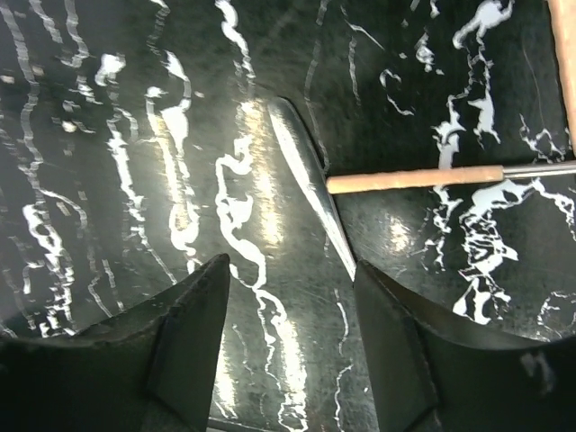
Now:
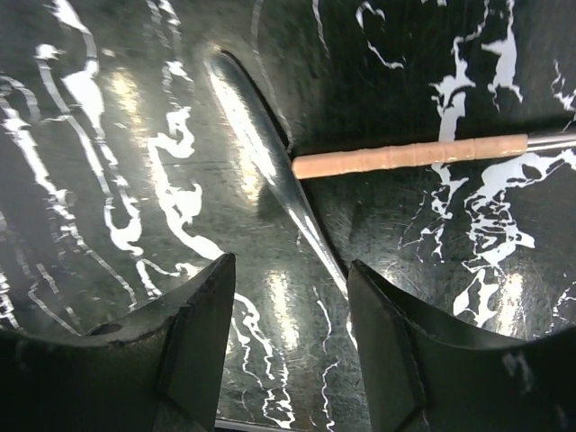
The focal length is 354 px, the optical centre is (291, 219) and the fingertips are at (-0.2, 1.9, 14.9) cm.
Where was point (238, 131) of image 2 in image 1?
[286, 155]
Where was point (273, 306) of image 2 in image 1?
[298, 307]
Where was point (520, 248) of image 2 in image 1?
[506, 260]
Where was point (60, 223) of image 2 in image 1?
[132, 224]
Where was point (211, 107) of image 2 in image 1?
[269, 136]
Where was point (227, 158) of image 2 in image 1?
[276, 176]
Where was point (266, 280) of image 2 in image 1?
[295, 281]
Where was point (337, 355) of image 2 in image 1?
[351, 358]
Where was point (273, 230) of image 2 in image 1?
[305, 236]
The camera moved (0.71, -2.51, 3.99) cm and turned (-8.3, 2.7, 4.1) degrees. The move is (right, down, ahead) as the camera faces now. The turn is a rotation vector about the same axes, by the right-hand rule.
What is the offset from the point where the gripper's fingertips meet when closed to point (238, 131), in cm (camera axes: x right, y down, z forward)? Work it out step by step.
Same point in image 1: (286, 155)
Lens distortion: small
Corrected for the turn = (286, 155) rotated by (8.3, -2.7, -4.1) degrees = (262, 101)
Disparity in y = 101 - 131 = -30 px
Pixels from centre = 101 - 219 = -118 px
Depth = (focal length * move down - pixels from centre * move ahead) / disparity = (354 * (-2.51) - (-118) * 3.99) / (-30) = (-888.54 - (-470.82)) / (-30) = -417.72 / (-30) = 13.9 cm
Right of the camera = (x - centre x) * depth / focal length = (238 - 291) * 13.9 / 354 = -2.1 cm
Down from the camera = (y - centre y) * depth / focal length = (131 - 219) * 13.9 / 354 = -3.5 cm
Offset = (right, down, depth) - fingertips = (-2.1, -3.5, 13.9) - (-0.2, 1.9, 14.9) = (-1.9, -5.4, -1.0) cm
Between the fingers? no
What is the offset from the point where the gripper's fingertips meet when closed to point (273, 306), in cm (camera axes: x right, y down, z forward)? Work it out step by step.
Same point in image 1: (298, 307)
Lens distortion: small
Corrected for the turn = (298, 307) rotated by (8.3, -2.7, -4.1) degrees = (286, 254)
Disparity in y = 254 - 306 = -52 px
Pixels from centre = 254 - 219 = 35 px
Depth = (focal length * move down - pixels from centre * move ahead) / disparity = (354 * (-2.51) - 35 * 3.99) / (-52) = (-888.54 - 139.65) / (-52) = -1028.19 / (-52) = 19.8 cm
Right of the camera = (x - centre x) * depth / focal length = (273 - 291) * 19.8 / 354 = -1.0 cm
Down from the camera = (y - centre y) * depth / focal length = (306 - 219) * 19.8 / 354 = 4.9 cm
Offset = (right, down, depth) - fingertips = (-1.0, 4.9, 19.8) - (-0.2, 1.9, 14.9) = (-0.8, 3.0, 4.9) cm
Between the fingers? no
